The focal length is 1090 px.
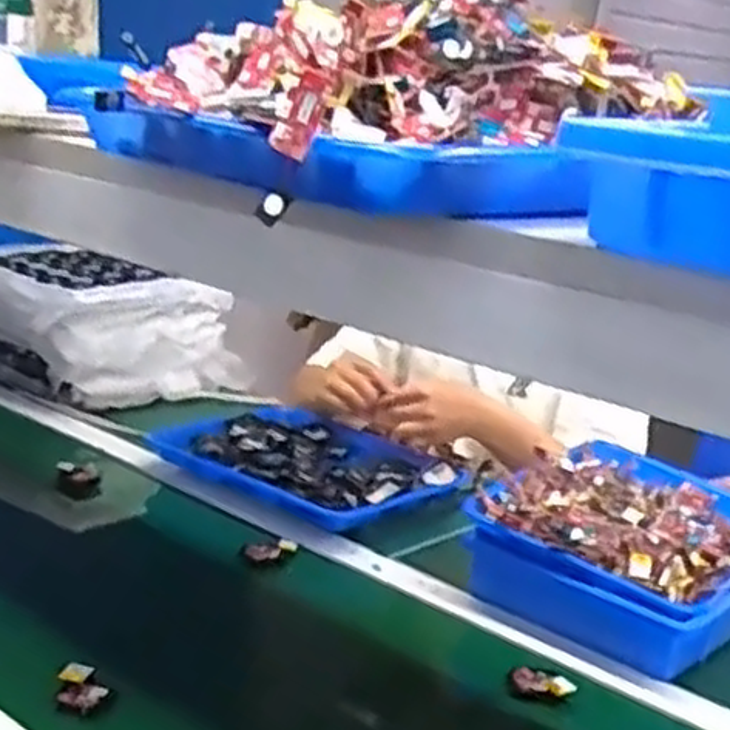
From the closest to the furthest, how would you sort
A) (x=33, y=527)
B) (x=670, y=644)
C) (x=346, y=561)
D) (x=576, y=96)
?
(x=576, y=96) → (x=670, y=644) → (x=346, y=561) → (x=33, y=527)

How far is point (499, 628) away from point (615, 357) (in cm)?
61.6

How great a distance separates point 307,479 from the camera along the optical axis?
45.96 inches

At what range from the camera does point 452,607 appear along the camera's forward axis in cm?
100.0

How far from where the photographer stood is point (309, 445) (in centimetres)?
126.8

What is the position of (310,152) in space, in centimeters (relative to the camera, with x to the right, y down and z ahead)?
(-1.9, -7.4, 40.1)

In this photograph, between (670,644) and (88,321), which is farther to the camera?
(88,321)

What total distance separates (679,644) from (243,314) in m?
0.79

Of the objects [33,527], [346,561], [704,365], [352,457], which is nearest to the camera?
[704,365]

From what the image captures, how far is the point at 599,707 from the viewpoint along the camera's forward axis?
2.696 ft

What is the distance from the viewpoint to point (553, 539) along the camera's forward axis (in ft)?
3.10

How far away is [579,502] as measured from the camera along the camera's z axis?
103.9cm

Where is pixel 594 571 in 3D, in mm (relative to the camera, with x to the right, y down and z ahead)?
(199, 179, 917)

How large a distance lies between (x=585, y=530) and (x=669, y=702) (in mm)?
191

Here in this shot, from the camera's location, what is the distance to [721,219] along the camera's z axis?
362 mm

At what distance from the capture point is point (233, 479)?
3.735 ft

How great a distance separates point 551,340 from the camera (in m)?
0.41

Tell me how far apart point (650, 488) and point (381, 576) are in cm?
30.2

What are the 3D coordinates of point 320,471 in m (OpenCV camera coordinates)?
(-0.049, 0.119, 1.192)

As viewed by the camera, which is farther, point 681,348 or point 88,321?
point 88,321

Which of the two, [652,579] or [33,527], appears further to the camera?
[33,527]

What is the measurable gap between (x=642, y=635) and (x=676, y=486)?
0.882 ft

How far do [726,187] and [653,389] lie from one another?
3.14 inches
